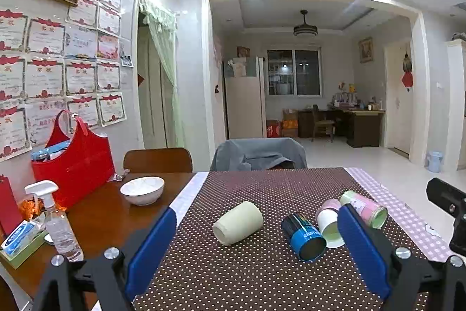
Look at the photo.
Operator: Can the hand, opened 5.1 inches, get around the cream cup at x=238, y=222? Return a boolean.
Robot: true
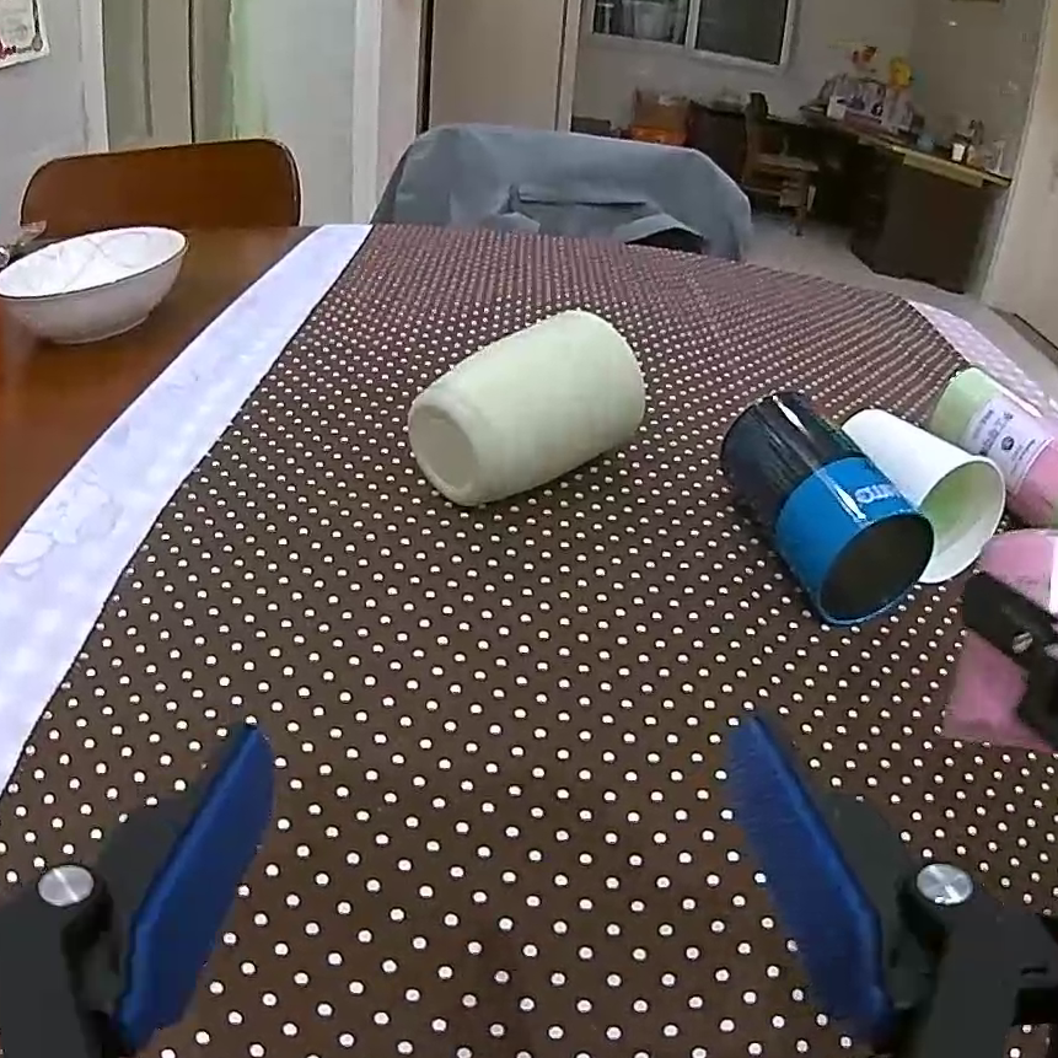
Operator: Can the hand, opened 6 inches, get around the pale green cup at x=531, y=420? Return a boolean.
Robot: true
